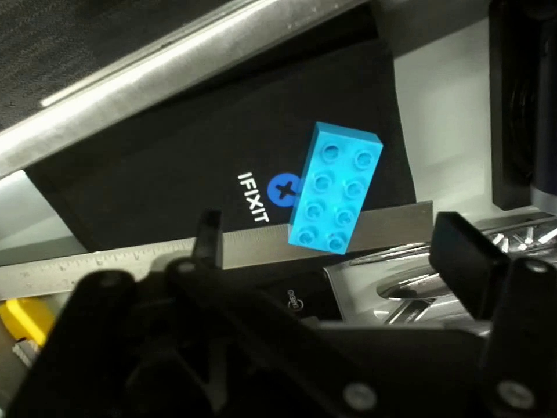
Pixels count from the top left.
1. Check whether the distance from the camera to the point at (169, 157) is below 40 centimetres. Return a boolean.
True
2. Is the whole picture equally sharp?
No, the gripper parts in the foreground look blurry, while the items beyond them are clearer.
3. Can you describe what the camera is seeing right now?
The view looks down past dark gripper parts at a cluttered area with a bright blue toy brick near the middle. The brick lies over a black item printed with IFIXIT and a metal ruler. Around them are a silver metal bar, some shiny metal items in clear packaging and something yellow at the left edge.
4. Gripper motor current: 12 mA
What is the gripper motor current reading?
12 mA
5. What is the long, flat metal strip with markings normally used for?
It is a ruler, used for measuring lengths and drawing straight lines.
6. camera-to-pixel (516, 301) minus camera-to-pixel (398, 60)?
About -15.2 centimetres
